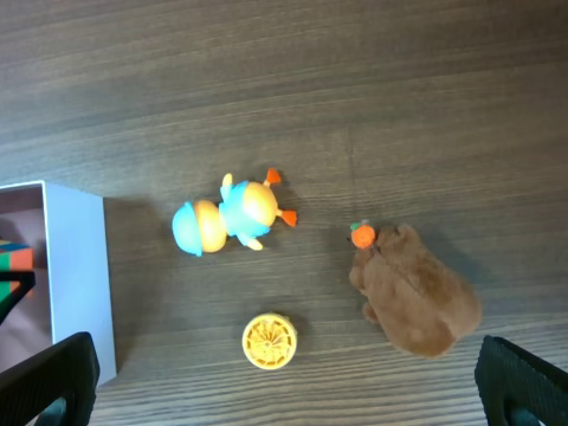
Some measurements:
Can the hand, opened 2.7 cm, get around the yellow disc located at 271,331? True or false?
False.

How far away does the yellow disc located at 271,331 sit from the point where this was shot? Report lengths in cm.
I'd say 36.3 cm.

